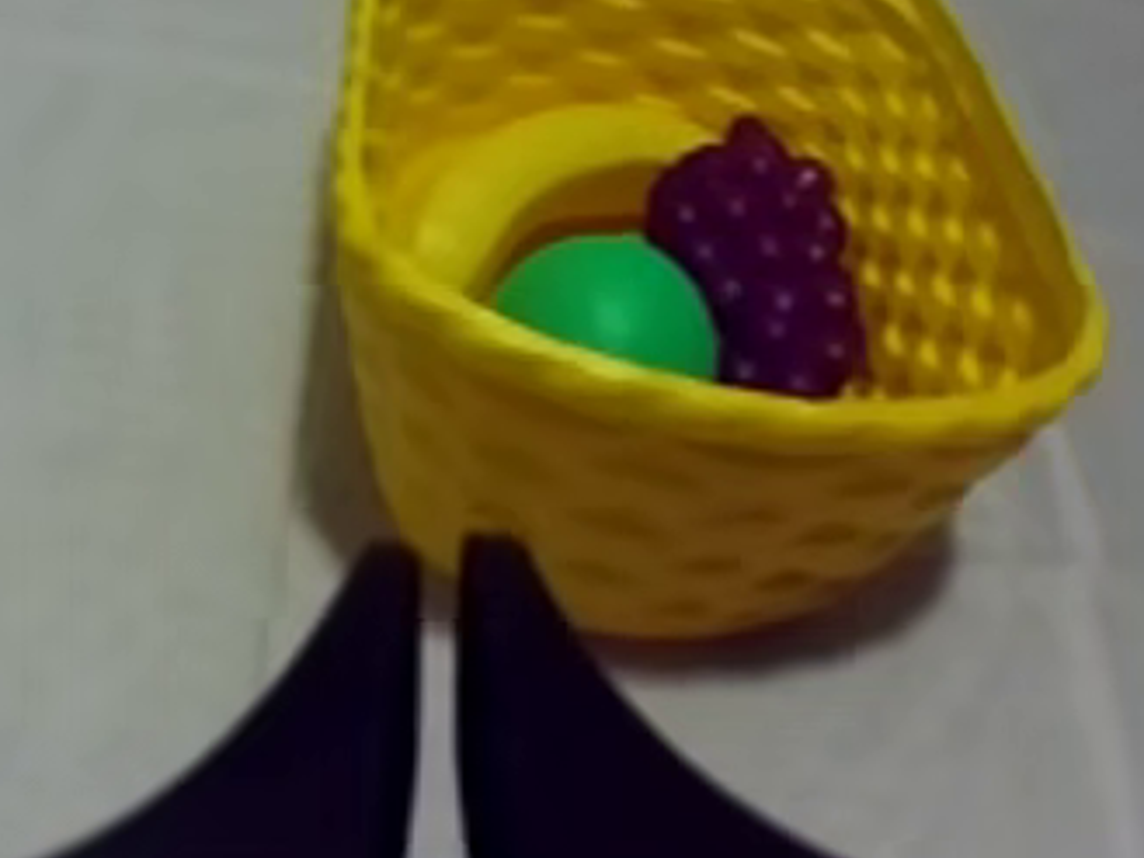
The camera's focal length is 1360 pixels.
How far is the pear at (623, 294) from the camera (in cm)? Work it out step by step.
Real size ≈ 5.2 cm
Edge pixels: (520, 262), (712, 323)
Size in the image = √((712 − 520)² + (323 − 262)²) = 201 px
Depth = focal length × real size ÷ size in the image = 1360 × 5.2 ÷ 201 = 35.2 cm
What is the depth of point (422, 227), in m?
0.38
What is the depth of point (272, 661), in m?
0.30
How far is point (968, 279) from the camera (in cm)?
35.0
